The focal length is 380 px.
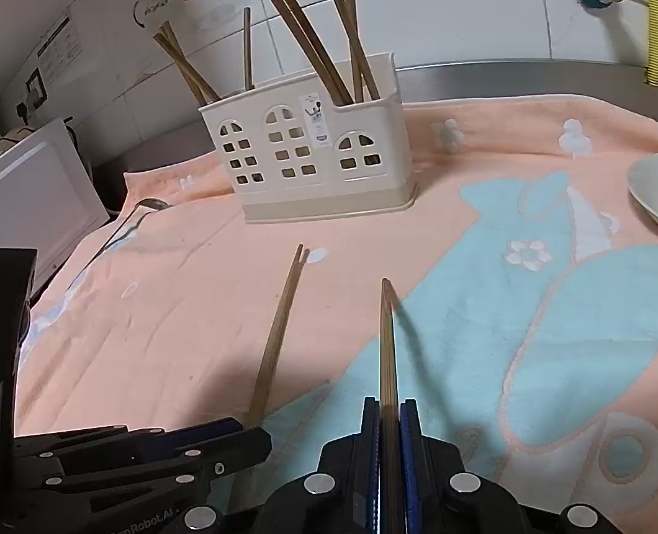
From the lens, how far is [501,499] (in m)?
0.064

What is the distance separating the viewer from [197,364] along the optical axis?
0.257 meters

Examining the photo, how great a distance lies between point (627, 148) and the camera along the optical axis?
30.1 centimetres

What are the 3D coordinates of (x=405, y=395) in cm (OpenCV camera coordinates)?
(3.8, 6.5, 18.5)

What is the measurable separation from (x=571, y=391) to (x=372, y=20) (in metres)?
0.430

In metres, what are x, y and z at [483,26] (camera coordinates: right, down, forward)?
(0.156, -0.275, 0.339)

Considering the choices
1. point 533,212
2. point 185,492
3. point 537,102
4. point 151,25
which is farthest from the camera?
point 151,25

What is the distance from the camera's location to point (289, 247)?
352 mm

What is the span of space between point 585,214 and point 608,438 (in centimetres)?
21.2

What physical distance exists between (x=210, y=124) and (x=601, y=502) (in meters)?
0.426

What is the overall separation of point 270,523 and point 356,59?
29.7 cm

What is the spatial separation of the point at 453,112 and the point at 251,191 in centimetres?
23.5

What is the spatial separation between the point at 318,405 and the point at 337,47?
413mm

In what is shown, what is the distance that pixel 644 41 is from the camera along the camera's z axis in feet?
0.842

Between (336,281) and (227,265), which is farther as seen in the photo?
(227,265)

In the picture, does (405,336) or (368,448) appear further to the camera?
(405,336)

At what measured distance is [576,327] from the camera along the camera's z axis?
0.600 feet

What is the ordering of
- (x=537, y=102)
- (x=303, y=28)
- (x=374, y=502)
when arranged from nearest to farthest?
(x=374, y=502), (x=303, y=28), (x=537, y=102)

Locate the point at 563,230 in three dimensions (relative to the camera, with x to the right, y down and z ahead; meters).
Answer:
(0.184, -0.034, 0.262)

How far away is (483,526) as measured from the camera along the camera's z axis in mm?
57

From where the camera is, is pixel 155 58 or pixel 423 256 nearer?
pixel 423 256

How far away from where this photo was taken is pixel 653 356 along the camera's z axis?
14.5 cm

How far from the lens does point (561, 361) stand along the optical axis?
16.8 cm
